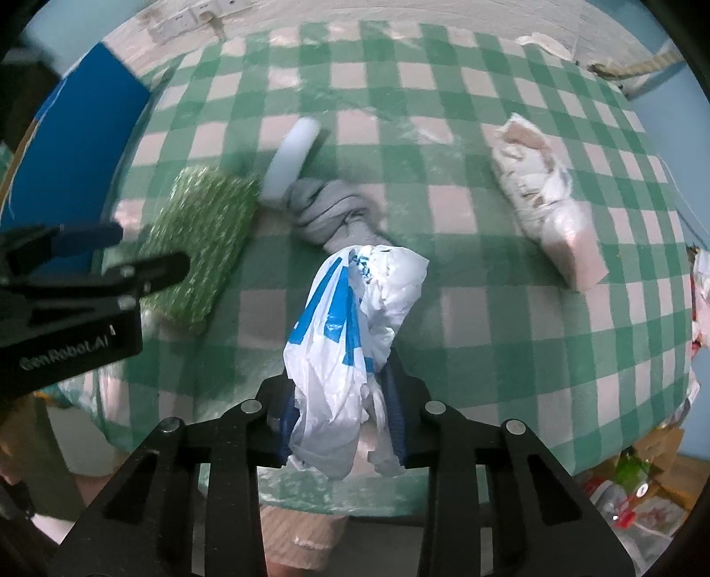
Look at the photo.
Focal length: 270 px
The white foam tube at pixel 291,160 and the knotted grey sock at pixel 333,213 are 0.06 m apart.
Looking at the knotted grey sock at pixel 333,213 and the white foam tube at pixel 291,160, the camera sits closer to the knotted grey sock.
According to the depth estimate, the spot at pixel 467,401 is 0.13 m from the camera.
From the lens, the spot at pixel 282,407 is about 0.08 m away.
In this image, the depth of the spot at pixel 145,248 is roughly 0.15 m.
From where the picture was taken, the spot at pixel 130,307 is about 0.07 m away.
